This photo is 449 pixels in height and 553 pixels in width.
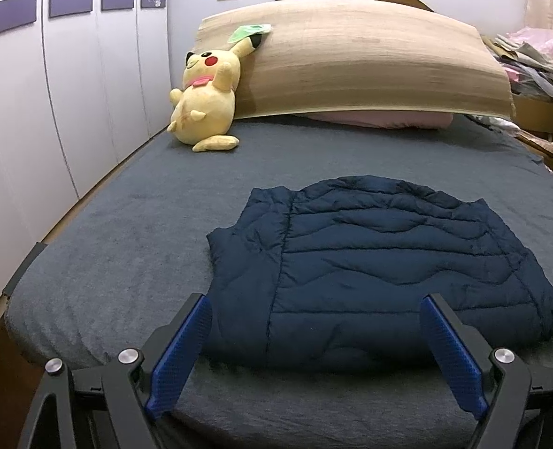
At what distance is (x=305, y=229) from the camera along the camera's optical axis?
0.429m

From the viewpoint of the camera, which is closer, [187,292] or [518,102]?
[187,292]

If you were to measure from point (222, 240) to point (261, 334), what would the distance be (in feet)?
0.554

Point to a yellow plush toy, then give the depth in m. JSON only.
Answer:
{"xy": [207, 98], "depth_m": 0.719}

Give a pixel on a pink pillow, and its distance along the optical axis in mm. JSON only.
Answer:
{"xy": [380, 118], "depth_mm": 872}

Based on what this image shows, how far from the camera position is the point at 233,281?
355mm

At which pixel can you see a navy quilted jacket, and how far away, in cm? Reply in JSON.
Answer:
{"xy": [380, 266], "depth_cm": 35.1}

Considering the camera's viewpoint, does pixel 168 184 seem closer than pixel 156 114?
Yes

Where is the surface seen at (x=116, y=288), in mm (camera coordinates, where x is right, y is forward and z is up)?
(-242, 376, -94)

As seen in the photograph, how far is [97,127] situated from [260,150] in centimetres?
116.2

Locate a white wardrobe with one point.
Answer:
(57, 84)

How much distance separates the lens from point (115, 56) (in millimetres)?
1269

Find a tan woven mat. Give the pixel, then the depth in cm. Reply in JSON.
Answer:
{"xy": [376, 69], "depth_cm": 76.0}

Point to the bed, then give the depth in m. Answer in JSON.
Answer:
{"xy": [127, 233], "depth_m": 0.473}

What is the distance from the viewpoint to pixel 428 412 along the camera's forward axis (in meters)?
0.239

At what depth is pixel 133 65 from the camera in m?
1.456

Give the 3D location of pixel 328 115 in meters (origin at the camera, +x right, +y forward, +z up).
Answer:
(0.168, 0.901, 0.365)

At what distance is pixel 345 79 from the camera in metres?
0.798

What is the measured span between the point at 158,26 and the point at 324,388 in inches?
87.93

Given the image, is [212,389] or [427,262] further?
[427,262]

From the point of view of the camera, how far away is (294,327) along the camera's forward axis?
0.967 feet

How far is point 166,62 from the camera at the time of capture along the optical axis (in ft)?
5.912

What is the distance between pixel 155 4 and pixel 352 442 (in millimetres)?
2328
